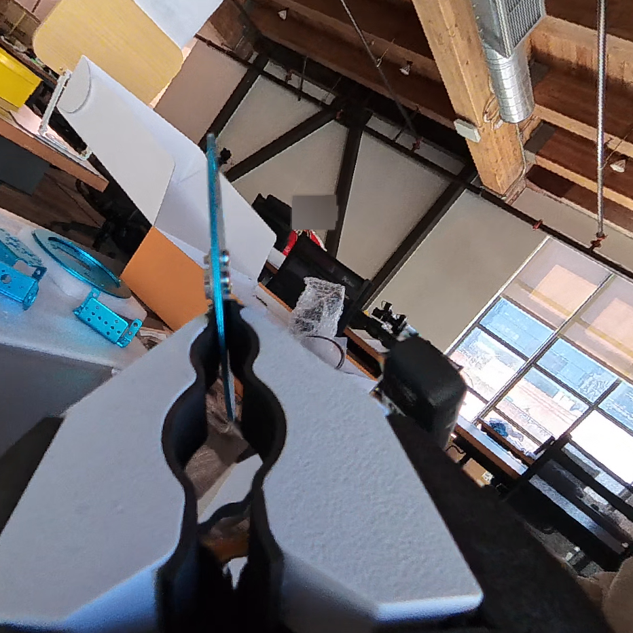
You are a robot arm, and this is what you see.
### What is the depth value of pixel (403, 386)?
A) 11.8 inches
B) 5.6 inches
A) 11.8 inches

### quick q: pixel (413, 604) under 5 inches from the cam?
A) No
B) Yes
B) Yes

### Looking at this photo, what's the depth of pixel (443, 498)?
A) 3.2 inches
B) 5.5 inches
A) 3.2 inches

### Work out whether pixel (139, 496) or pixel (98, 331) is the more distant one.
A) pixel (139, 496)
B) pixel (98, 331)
B) pixel (98, 331)

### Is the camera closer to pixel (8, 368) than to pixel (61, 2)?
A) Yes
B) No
A) Yes

